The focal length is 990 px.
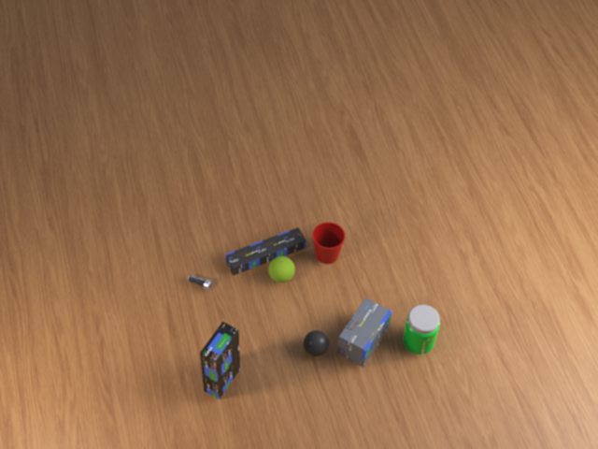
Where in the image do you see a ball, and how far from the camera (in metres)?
(316, 342), 2.151 metres

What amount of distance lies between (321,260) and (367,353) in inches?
11.12

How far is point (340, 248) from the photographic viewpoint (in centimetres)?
229.7

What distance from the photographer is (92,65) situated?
8.889 ft

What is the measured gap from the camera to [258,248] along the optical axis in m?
2.321

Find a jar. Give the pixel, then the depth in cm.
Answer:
(420, 329), 212.1 cm

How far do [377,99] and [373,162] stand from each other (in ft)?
0.724

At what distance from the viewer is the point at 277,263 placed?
89.41 inches

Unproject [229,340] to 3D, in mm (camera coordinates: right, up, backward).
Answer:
(-141, -236, -2015)

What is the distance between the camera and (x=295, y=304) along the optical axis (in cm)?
227.1

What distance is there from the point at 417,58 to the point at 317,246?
2.479 feet

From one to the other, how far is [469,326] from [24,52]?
1.423 meters

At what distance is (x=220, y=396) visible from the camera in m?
2.116

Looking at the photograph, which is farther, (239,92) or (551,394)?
(239,92)

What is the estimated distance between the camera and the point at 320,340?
2154mm

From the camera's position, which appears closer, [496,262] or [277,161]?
[496,262]

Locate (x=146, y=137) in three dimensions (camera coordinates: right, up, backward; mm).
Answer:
(-393, 222, -2559)

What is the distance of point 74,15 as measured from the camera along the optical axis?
9.277ft

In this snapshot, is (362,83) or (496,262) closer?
(496,262)
